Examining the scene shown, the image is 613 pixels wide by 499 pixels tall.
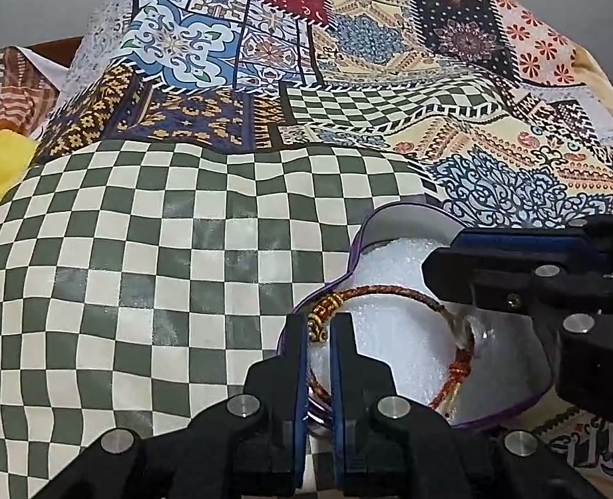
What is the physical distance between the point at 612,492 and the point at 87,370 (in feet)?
0.658

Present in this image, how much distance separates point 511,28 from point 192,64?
505mm

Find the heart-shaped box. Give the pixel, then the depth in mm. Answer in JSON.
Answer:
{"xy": [508, 366], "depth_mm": 136}

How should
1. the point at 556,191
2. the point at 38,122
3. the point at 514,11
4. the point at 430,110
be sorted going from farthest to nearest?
the point at 38,122 > the point at 514,11 > the point at 430,110 > the point at 556,191

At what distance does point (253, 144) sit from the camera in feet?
0.789

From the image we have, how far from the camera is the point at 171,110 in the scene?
0.253 metres

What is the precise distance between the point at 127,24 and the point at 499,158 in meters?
0.360

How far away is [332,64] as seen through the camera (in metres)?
0.423

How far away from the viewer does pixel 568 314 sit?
0.079 meters

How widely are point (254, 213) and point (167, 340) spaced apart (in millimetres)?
70

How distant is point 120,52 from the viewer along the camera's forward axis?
0.287 meters

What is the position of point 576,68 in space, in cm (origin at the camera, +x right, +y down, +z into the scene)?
(43.3, -28.5, 50.5)

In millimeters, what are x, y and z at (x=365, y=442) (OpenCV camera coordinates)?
(11, 38, 74)

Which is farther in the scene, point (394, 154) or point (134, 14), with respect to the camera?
point (134, 14)

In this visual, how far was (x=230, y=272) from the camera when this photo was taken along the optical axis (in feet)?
0.574

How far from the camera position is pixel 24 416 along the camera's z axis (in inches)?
4.89

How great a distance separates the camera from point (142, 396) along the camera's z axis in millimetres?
131

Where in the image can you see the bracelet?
(408, 291)

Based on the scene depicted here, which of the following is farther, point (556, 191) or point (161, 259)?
point (556, 191)

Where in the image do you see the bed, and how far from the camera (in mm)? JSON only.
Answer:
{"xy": [136, 274], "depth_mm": 160}
